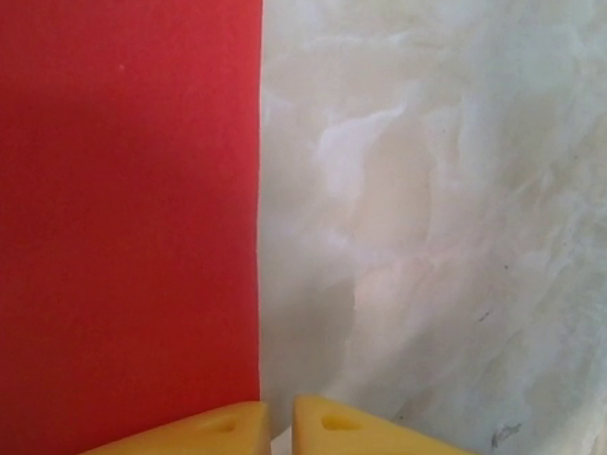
Seen from the camera, point (134, 221) lies at a depth of 2.8 inches.
Point (289, 131) and the table at (506, 160) are 2.5 inches apart.
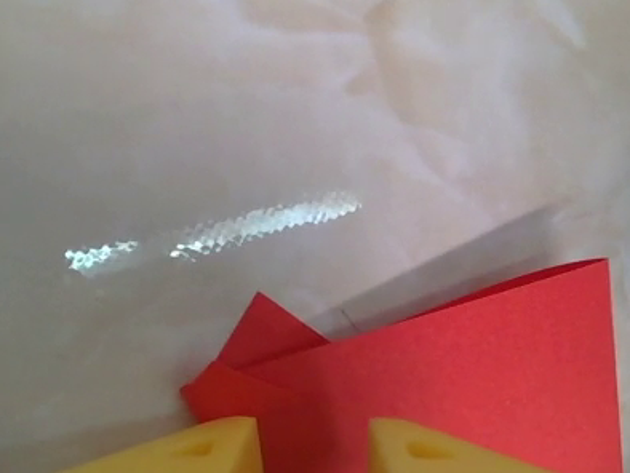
Seen from the camera, point (50, 376) lies at a depth of 3.2 inches.
The paper at (475, 369) and point (475, 200) are 1.2 inches apart.
